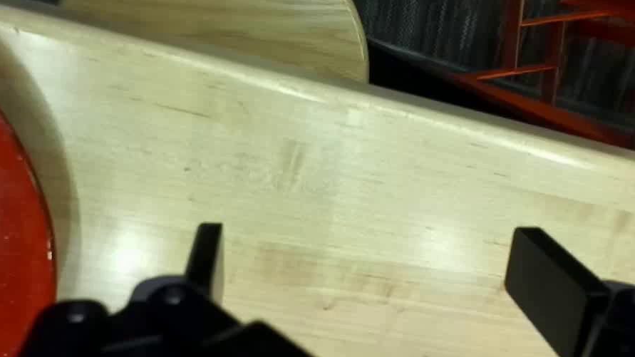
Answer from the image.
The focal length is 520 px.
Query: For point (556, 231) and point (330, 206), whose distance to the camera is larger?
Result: point (556, 231)
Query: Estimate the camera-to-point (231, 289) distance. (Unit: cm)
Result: 25.7
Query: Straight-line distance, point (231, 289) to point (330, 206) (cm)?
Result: 6.5
